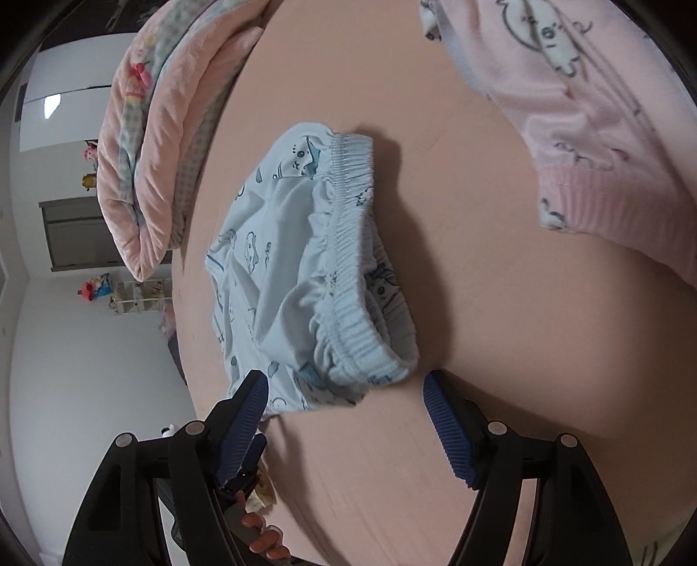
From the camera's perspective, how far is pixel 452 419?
7.8 centimetres

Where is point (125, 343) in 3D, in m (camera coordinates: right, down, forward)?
(-1.920, 0.365, 1.693)

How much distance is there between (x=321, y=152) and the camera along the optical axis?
12.9 cm

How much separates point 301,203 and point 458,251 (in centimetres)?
8.8

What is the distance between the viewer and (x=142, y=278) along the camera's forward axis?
67.6 centimetres

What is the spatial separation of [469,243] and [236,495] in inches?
13.19

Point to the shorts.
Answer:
[305,261]

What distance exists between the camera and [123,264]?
1963mm

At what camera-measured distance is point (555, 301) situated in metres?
0.069

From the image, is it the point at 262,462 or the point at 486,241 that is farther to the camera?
the point at 262,462

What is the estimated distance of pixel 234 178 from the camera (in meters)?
0.330

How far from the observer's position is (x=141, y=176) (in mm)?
463

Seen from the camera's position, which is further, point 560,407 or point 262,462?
point 262,462

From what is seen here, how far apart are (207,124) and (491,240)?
0.695 meters

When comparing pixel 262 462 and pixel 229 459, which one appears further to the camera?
pixel 262 462

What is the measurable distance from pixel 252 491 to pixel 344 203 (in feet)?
1.148

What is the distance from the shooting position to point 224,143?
397 millimetres

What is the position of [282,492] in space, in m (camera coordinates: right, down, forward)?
(-0.083, 0.242, 0.269)
